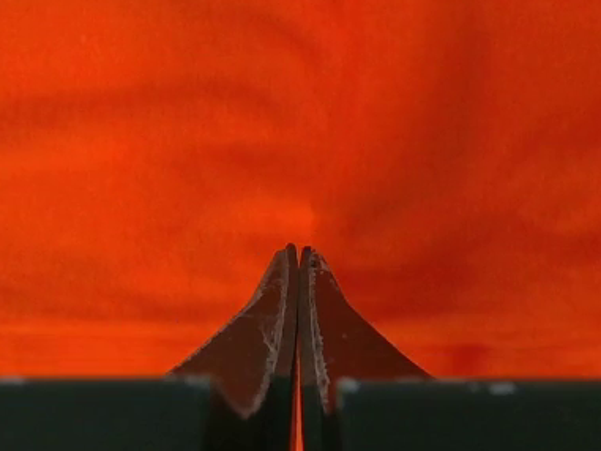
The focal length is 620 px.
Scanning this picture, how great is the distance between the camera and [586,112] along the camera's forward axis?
15.2cm

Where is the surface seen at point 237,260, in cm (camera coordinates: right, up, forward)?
(-1.8, -1.0, 17.9)

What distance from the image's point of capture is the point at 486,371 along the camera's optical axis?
0.176 m

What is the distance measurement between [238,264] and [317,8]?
7.4 cm

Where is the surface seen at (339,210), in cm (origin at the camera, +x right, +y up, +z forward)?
(1.1, 0.4, 16.9)

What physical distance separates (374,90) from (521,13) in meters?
0.041

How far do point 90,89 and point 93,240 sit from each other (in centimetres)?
4.5

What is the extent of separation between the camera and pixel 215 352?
0.089 m

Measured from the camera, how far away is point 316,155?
0.548 feet

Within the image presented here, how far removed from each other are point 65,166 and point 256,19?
0.234ft

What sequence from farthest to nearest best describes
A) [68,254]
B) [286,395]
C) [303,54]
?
[68,254]
[303,54]
[286,395]

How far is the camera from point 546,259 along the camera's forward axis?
0.164 m

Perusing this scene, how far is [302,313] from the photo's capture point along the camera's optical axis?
0.106 meters

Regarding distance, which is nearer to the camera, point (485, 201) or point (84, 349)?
point (485, 201)

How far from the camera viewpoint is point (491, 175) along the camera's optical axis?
6.30 inches

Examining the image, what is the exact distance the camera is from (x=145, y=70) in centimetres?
17.2

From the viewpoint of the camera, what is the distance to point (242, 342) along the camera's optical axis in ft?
0.303

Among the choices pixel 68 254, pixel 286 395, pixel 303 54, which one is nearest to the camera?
pixel 286 395

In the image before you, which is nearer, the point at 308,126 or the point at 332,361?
the point at 332,361

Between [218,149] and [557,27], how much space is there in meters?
0.094

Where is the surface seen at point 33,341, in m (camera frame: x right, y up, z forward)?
(-0.084, -0.036, 0.198)

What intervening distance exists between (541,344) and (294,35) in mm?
108
